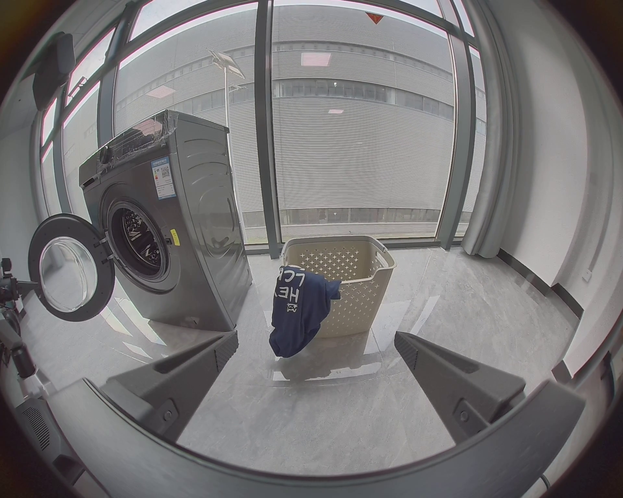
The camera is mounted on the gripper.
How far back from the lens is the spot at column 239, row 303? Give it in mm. 767 mm
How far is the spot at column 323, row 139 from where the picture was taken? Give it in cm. 101.7 cm
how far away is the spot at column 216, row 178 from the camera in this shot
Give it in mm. 570 mm
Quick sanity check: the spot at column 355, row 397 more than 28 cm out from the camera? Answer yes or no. yes
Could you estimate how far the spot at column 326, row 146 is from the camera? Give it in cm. 103.8 cm
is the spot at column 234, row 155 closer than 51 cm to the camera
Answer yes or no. no
